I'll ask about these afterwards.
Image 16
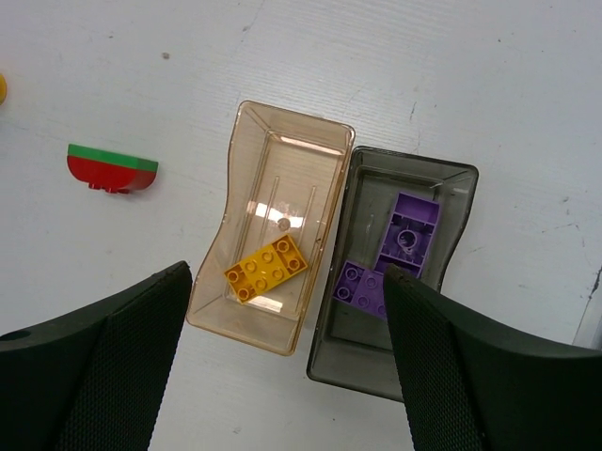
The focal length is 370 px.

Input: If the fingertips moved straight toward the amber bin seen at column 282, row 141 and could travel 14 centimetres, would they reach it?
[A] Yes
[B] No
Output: [B] No
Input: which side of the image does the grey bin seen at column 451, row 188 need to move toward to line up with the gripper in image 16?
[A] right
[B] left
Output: [B] left
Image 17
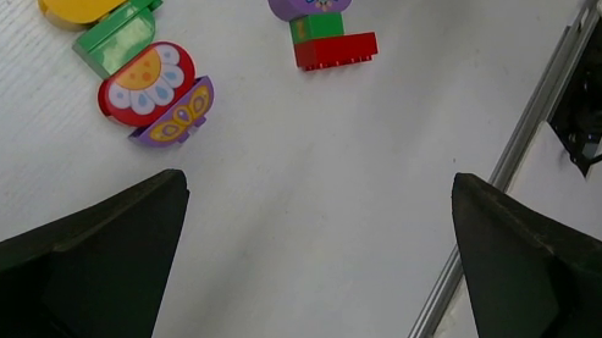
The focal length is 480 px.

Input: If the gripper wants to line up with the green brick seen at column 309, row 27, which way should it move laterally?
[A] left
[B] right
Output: [A] left
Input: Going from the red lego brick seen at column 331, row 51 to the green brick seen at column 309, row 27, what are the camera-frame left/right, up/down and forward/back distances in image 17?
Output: Left: 1.7 centimetres, up: 1.8 centimetres, back: 1.0 centimetres.
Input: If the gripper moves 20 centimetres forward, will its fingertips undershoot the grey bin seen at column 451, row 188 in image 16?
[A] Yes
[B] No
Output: [B] No
